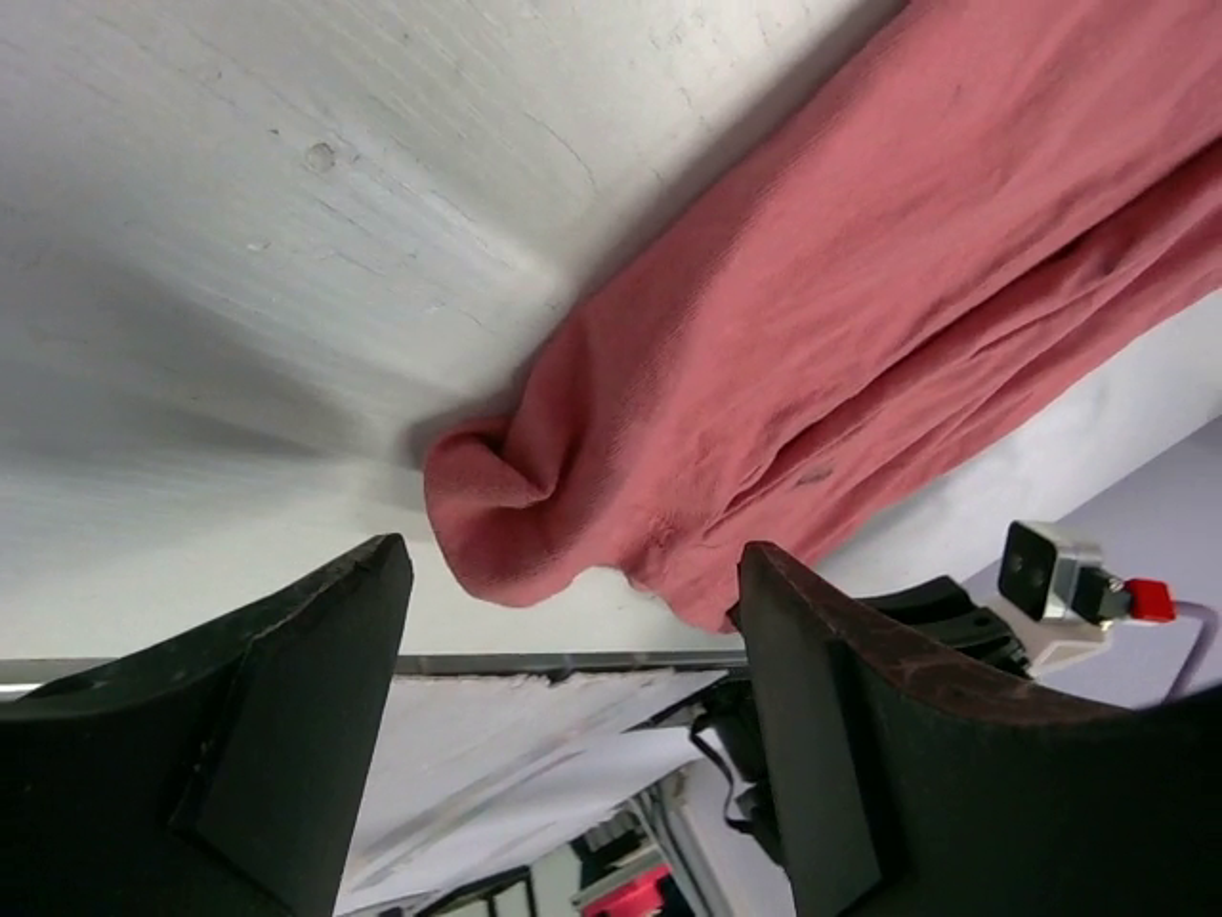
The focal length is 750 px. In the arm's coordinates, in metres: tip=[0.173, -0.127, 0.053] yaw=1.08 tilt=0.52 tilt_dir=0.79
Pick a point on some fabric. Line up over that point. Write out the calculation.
Fabric: at (986, 209)
Spot straight below the gripper: (522, 467)
Gap right in the image: about 0.124 m
Gap up in the image: about 0.016 m
Image right, in the arm's axes = (cos(yaw), sin(yaw)) = (cos(1.08), sin(1.08)) = (0.471, 0.882)
Image up, in the arm's axes = (-sin(yaw), cos(yaw)) = (-0.882, 0.471)
Move = gap right * image right + gap up * image up = 0.124 * (0.471, 0.882) + 0.016 * (-0.882, 0.471) = (0.044, 0.117) m
Goal = tip + move = (0.173, -0.127) + (0.044, 0.117) = (0.217, -0.010) m
Length of the move = sqrt(0.044^2 + 0.117^2) = 0.125 m
Lined up already (within 0.02 m)? 0.125 >= 0.02, so no
